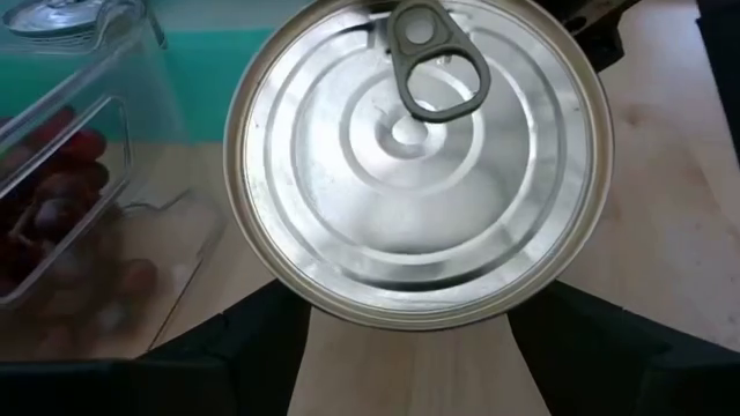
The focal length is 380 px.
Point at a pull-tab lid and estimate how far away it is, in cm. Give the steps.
Pixel: (414, 218)
Edge pixels: (226, 164), (611, 164)
Apparent size = 611 − 226 = 385 px
Physical size ≈ 9.1 cm
Distance from the camera = focal length × physical size ÷ apparent size = 380 × 9.1 ÷ 385 = 9.0 cm
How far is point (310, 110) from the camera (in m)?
0.09
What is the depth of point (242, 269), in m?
0.19
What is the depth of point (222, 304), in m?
0.18
